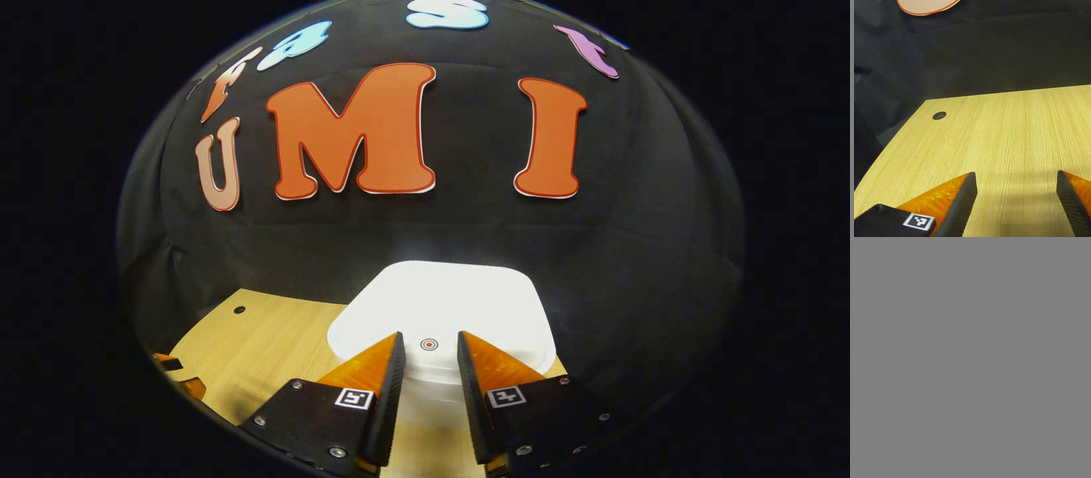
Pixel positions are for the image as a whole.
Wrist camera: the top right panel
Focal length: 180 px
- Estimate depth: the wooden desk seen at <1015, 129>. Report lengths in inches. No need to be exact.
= 19
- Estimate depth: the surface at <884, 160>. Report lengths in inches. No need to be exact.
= 19
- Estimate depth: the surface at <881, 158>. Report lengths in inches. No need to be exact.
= 20
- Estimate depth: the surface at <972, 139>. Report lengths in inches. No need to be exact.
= 19
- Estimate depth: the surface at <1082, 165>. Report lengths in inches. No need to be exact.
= 12
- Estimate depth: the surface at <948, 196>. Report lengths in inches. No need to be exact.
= 5
